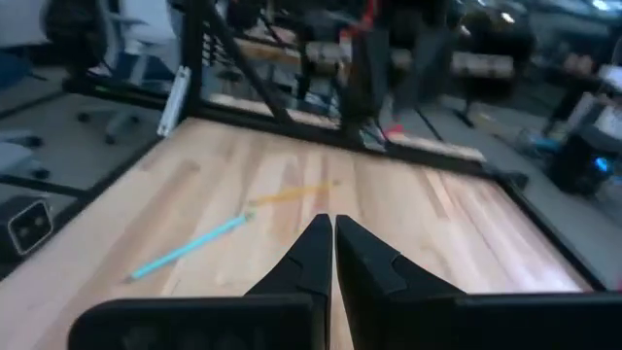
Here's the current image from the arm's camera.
Relative to the camera, the spot at pixel (594, 248) sits at a depth of 85 inches.
From the camera's viewpoint, the closer of the spot at pixel (340, 30) and the thin teal pen near (190, 247) is the spot at pixel (340, 30).
Along the camera's viewing axis, the spot at pixel (573, 232) is 90 inches out.
